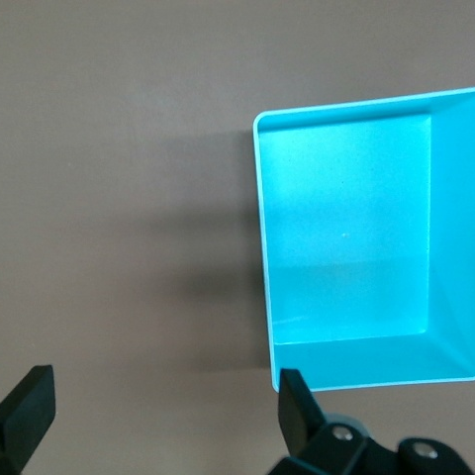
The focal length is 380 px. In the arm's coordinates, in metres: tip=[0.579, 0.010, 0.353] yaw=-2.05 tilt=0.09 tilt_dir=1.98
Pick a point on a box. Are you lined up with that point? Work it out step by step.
Box: at (376, 188)
Where the gripper would land: (200, 233)
Gap right in the image: about 0.229 m
Gap up in the image: about 0.059 m
Image right, in the arm's axes = (cos(yaw), sin(yaw)) = (cos(-2.05), sin(-2.05)) = (-0.461, -0.887)
Image up, in the arm's axes = (-sin(yaw), cos(yaw)) = (0.887, -0.461)
Move = gap right * image right + gap up * image up = 0.229 * (-0.461, -0.887) + 0.059 * (0.887, -0.461) = (-0.053, -0.230) m
New position = tip + move = (0.579, 0.010) + (-0.053, -0.230) = (0.526, -0.220) m
Distance to move = sqrt((-0.053)^2 + (-0.230)^2) = 0.236 m
Lined up (within 0.02 m)? 0.236 >= 0.02, so no
